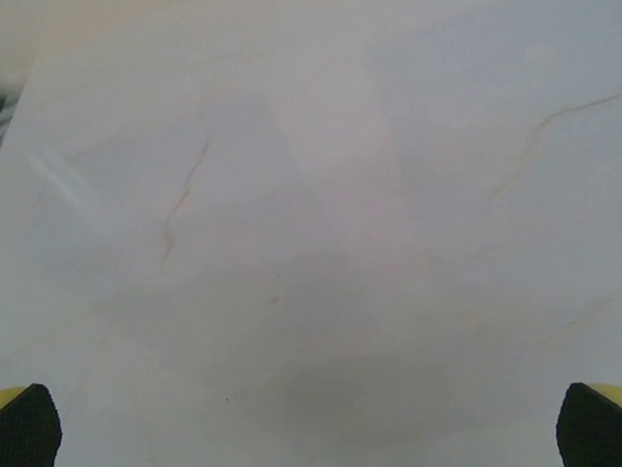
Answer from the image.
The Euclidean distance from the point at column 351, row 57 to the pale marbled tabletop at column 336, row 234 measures 146 mm.
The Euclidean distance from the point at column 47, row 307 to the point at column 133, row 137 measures 142 mm.
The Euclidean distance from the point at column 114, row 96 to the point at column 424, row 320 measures 332 mm.
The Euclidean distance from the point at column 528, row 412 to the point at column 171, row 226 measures 220 mm.
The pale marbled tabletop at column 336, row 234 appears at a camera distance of 274 mm.
